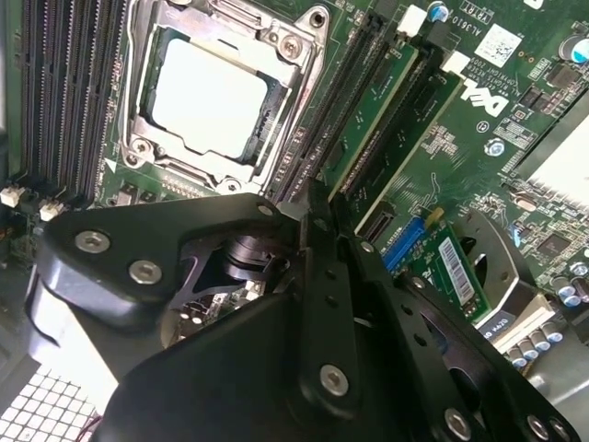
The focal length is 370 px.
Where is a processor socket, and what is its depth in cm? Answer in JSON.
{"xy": [224, 75], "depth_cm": 14.8}
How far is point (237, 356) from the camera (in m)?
0.070
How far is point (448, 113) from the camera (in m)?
0.154
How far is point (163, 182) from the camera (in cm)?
18.6
